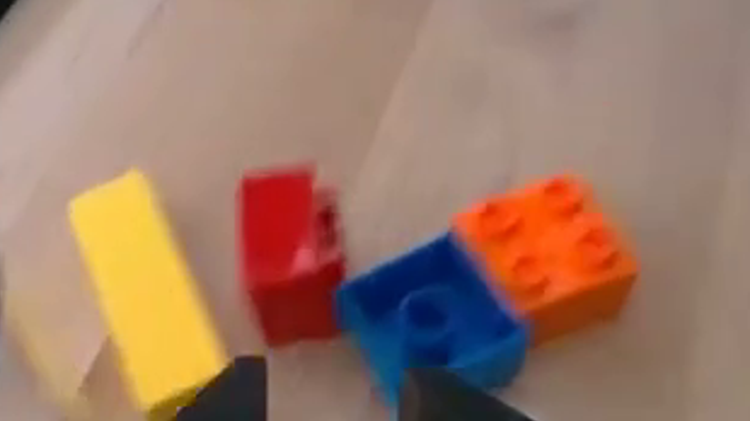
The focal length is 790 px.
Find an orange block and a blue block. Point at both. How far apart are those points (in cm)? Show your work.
Orange block: pixel (540, 238), depth ≈ 18.3 cm
Blue block: pixel (424, 313), depth ≈ 17.8 cm
Offset across the image ≈ 3.3 cm
Depth offset = 18.3 - 17.8 = 0.5 cm
Total distance = sqrt(offset across the image^2 + depth offset^2) = sqrt(3.3^2 + 0.5^2) = 3.3 cm
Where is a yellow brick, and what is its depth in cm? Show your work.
Pixel: (170, 349)
Edges: (105, 315), (192, 277)
Size in the image = sqrt((192 - 105)^2 + (315 - 277)^2) = 95 px
Physical size ≈ 2.4 cm
Distance = focal length * physical size / size in the image = 790 * 2.4 / 95 = 20.0 cm
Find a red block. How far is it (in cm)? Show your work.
Pixel: (289, 216)
Edges: (284, 169), (299, 340)
Size in the image = sqrt((299 - 284)^2 + (340 - 169)^2) = 172 px
Physical size ≈ 4.2 cm
Distance = focal length * physical size / size in the image = 790 * 4.2 / 172 = 19.3 cm
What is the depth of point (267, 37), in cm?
26.7
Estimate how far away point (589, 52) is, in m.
0.236
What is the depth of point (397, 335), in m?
0.177
